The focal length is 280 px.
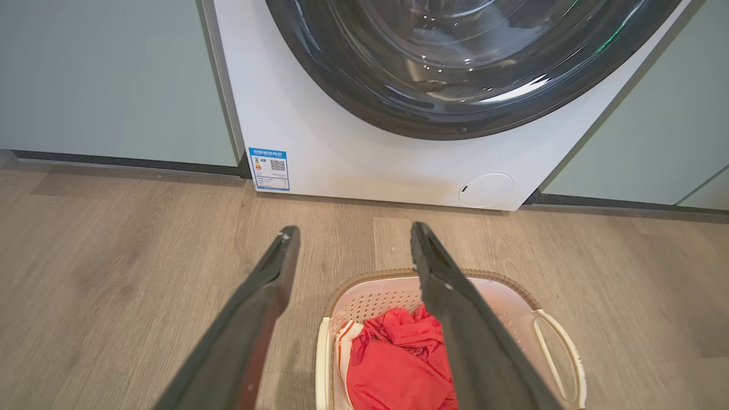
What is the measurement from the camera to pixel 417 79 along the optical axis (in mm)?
385

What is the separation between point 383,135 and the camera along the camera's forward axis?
472mm

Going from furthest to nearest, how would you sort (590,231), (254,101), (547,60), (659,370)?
(590,231)
(659,370)
(254,101)
(547,60)

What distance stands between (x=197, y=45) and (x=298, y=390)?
50.0 centimetres

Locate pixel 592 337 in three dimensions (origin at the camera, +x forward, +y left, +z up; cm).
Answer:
(50.9, -43.3, -26.5)

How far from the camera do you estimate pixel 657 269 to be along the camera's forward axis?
640 millimetres

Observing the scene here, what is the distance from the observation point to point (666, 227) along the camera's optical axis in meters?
0.747

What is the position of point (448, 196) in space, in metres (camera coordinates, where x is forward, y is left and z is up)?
(0.605, -0.185, 0.001)

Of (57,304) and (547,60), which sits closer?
(547,60)

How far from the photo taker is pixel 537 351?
360 mm

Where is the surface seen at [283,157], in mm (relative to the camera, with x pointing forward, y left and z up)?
(512, 145, 73)

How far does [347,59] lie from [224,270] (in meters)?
0.411

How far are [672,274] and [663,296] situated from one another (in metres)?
0.097

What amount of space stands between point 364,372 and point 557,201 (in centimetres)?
58.8

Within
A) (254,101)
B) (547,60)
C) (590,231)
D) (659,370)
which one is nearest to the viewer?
(547,60)

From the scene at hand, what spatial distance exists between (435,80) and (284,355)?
0.462 meters

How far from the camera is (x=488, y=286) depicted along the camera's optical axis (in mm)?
386

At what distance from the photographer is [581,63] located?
350mm

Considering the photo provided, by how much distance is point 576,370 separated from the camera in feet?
1.000

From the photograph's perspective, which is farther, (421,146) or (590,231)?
(590,231)

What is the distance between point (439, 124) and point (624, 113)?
345 millimetres

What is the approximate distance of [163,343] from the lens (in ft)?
1.351

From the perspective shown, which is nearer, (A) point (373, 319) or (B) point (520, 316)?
(B) point (520, 316)
